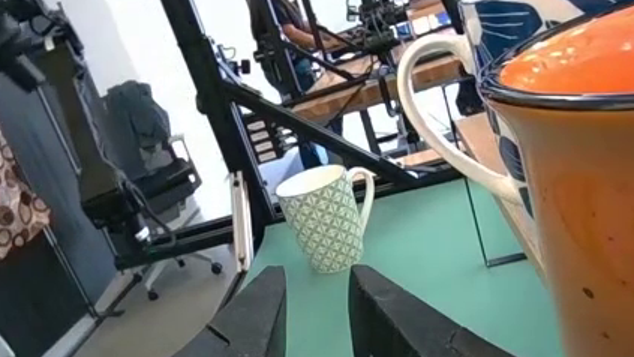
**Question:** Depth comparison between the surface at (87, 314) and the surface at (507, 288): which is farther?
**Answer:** The surface at (87, 314).

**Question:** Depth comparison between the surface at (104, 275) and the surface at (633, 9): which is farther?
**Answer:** The surface at (104, 275).

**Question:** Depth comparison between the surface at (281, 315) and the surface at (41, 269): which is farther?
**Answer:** The surface at (41, 269).

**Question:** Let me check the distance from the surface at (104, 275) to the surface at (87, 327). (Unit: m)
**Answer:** 0.27 m.

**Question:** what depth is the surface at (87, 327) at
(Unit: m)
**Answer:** 2.10 m.

